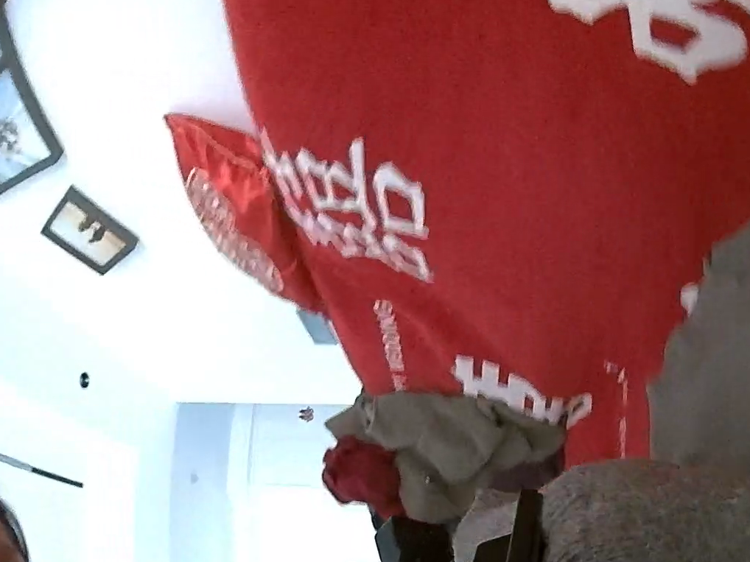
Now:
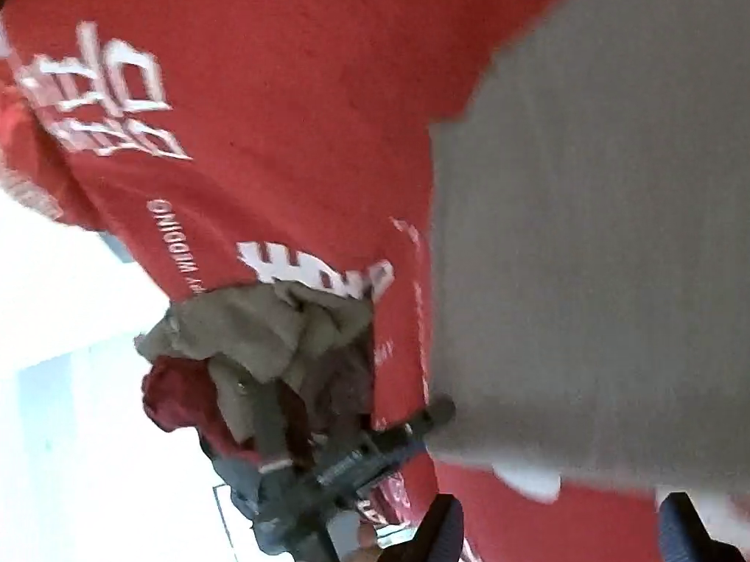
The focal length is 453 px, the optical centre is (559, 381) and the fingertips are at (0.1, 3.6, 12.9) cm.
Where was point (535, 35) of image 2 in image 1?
out of view
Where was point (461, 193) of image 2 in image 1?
[689, 355]
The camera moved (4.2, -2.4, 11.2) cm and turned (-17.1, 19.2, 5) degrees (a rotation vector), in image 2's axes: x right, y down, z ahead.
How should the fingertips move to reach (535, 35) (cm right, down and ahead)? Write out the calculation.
In image 1: out of view, so can't triangulate
Depth ≈ 21.0 cm
Right of the camera ≈ -1.4 cm
Down from the camera ≈ -20.6 cm
Offset = (right, down, depth) - fingertips = (-1.4, -20.6, 21.0) - (0.1, 3.6, 12.9) = (-1.5, -24.2, 8.1) cm
Is that point where the fingertips would close? no
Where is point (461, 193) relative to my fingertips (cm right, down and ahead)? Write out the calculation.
In image 1: (689, 355)
Lens distortion: too large to triangulate
Depth ≈ 29.7 cm
Right of the camera ≈ -7.0 cm
Down from the camera ≈ -13.4 cm
Offset = (right, down, depth) - fingertips = (-7.0, -13.4, 29.7) - (0.1, 3.6, 12.9) = (-7.1, -17.0, 16.8) cm
Is that point where the fingertips would close? no
